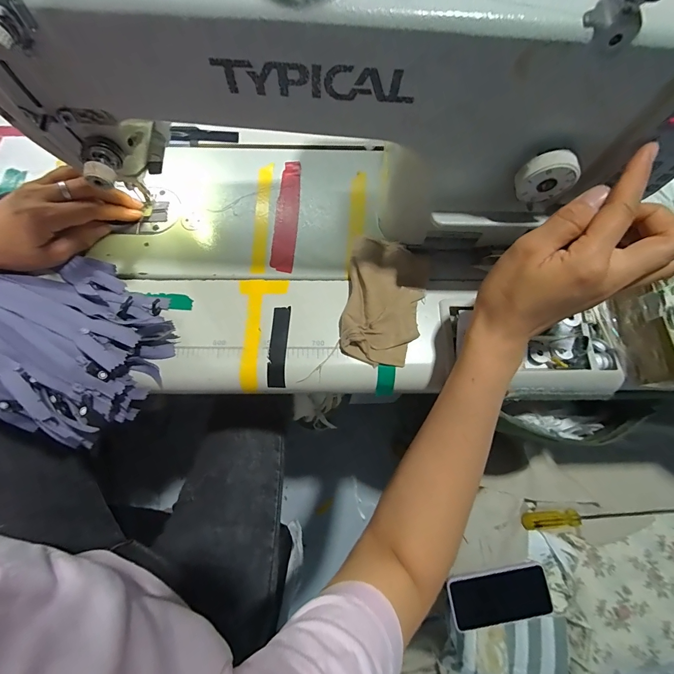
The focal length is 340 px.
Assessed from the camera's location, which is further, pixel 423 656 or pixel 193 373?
pixel 423 656

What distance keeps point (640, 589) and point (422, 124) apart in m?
0.813

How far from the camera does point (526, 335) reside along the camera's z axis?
0.262 metres

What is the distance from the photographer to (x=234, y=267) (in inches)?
14.36

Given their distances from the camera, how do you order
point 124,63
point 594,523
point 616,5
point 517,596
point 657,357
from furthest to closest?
1. point 594,523
2. point 517,596
3. point 657,357
4. point 124,63
5. point 616,5

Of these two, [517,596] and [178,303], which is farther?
[517,596]

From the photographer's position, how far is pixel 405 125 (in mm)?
229

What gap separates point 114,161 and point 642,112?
0.369 m

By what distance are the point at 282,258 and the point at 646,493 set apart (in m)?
0.767

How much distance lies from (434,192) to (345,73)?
0.122 m

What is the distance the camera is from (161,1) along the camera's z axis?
17.3 centimetres

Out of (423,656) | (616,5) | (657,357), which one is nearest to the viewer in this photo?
(616,5)

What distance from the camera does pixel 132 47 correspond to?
18.9 centimetres

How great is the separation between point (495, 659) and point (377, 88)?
760mm

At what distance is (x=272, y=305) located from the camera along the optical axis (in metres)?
0.351

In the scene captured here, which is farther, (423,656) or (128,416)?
(423,656)

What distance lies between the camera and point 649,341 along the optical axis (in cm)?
31.6

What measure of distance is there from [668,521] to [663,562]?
7.0 cm

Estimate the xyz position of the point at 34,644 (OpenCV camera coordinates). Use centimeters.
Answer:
(-17.0, 17.3, 18.9)

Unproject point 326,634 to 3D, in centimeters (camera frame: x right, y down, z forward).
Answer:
(-0.6, 18.3, 20.6)

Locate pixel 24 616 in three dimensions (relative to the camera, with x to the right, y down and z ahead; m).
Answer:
(-0.194, 0.174, 0.208)

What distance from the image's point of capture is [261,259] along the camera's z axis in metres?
0.368

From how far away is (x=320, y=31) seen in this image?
0.179m
